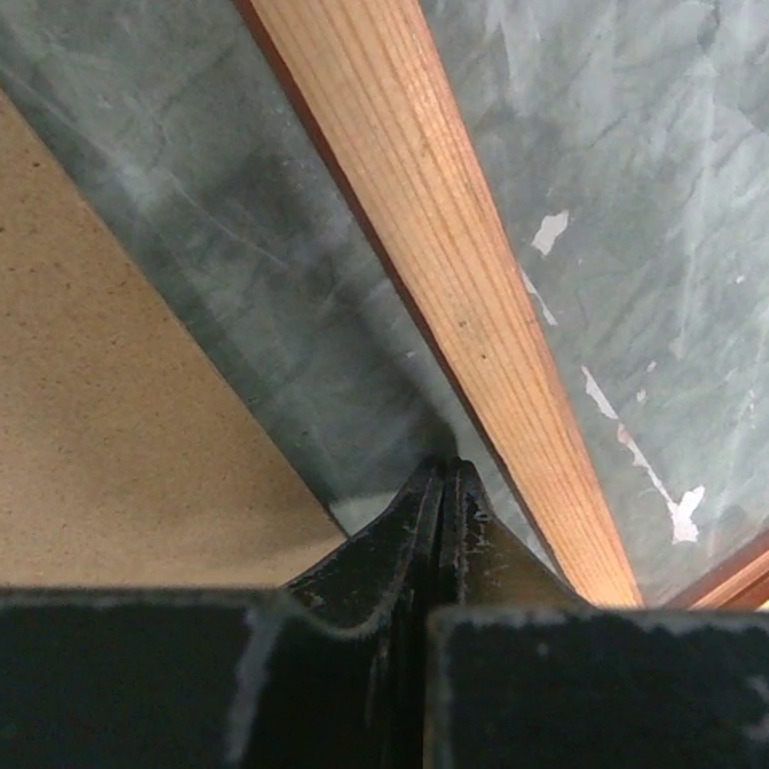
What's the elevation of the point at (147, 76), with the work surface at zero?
0.0 inches
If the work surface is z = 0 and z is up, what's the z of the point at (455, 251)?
0.7 inches
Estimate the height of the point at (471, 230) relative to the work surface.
0.7 inches
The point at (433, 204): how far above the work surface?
0.6 inches
